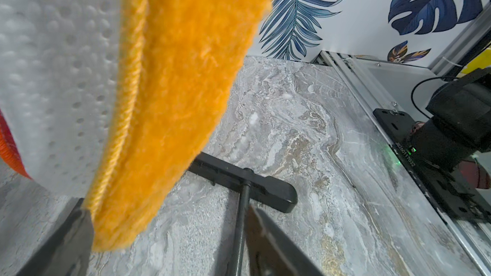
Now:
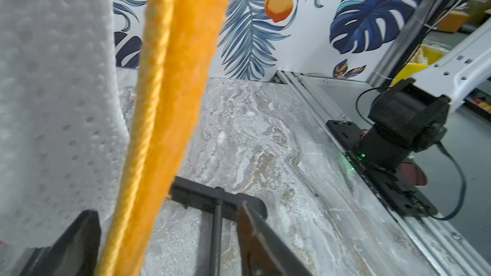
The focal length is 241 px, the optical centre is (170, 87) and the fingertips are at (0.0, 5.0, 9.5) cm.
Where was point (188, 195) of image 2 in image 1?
[216, 173]
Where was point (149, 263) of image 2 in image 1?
[176, 231]
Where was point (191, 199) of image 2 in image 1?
[218, 177]
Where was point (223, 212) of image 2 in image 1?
[251, 193]
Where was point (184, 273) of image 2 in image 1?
[209, 245]
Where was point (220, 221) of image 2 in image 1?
[247, 201]
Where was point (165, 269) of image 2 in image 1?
[190, 239]
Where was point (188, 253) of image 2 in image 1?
[213, 227]
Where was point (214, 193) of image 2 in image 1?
[242, 173]
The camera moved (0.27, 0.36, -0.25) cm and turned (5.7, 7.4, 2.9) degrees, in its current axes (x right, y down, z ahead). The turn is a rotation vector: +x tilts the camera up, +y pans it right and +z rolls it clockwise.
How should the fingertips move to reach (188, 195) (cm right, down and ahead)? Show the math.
Match in image 1: (216, 173)
Lens distortion: small
With the camera's turn undone = (216, 173) rotated by (-5.7, -7.4, -2.9) degrees = (191, 198)
Disparity in x = 191 - 188 = 3 px, too small to triangulate
Estimated depth ≈ 33.6 cm
Right of the camera ≈ 2.5 cm
Down from the camera ≈ 14.2 cm
From the fingertips = (right, down, depth) - fingertips = (2.5, 14.2, 33.6) - (0.0, 5.0, 9.5) = (2.5, 9.2, 24.1) cm
Would closing now pinch that exact spot? no
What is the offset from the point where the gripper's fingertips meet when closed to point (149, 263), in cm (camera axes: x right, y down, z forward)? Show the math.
Match in image 1: (176, 231)
Lens distortion: small
With the camera's turn undone = (176, 231) rotated by (-5.7, -7.4, -2.9) degrees = (153, 267)
Disparity in x = 153 - 149 = 4 px, too small to triangulate
Estimated depth ≈ 27.5 cm
Right of the camera ≈ -2.3 cm
Down from the camera ≈ 18.9 cm
From the fingertips = (right, down, depth) - fingertips = (-2.3, 18.9, 27.5) - (0.0, 5.0, 9.5) = (-2.3, 13.9, 18.0) cm
Would closing now pinch that exact spot? no
